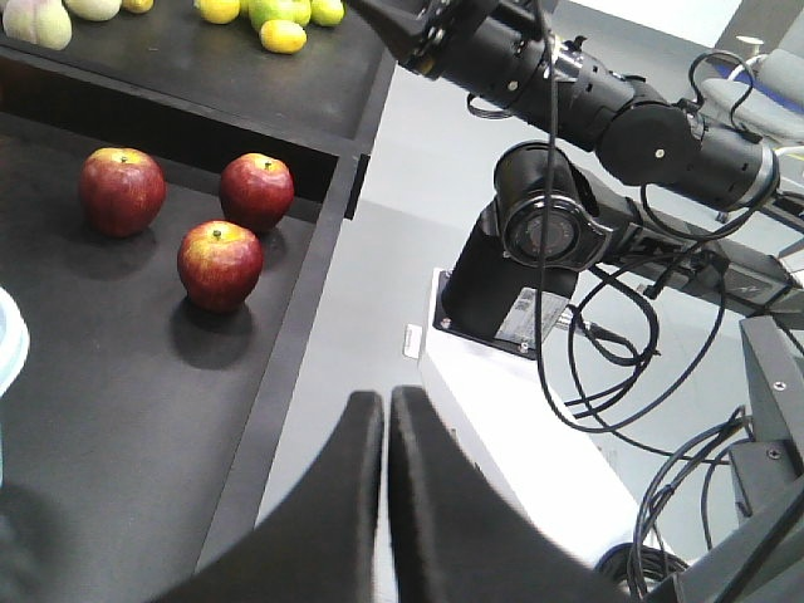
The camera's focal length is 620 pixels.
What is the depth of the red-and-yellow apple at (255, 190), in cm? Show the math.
True size ≈ 7.5 cm
Edge pixels: (222, 175), (289, 206)
Size in pixels = √((289 - 222)² + (206 - 175)²) = 74 px
Distance = focal length × true size / size in pixels = 620 × 7.5 / 74 = 62.8 cm
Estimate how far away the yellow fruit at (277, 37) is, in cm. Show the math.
True size ≈ 7.6 cm
Edge pixels: (260, 37), (305, 37)
Size in pixels = 305 - 260 = 45 px
Distance = focal length × true size / size in pixels = 620 × 7.6 / 45 = 104.7 cm
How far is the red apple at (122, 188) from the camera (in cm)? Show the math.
True size ≈ 8.4 cm
Edge pixels: (122, 148), (122, 236)
Size in pixels = 236 - 148 = 88 px
Distance = focal length × true size / size in pixels = 620 × 8.4 / 88 = 59.2 cm
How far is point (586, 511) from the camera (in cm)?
41.1
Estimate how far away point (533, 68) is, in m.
0.40
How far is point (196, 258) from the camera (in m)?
0.54
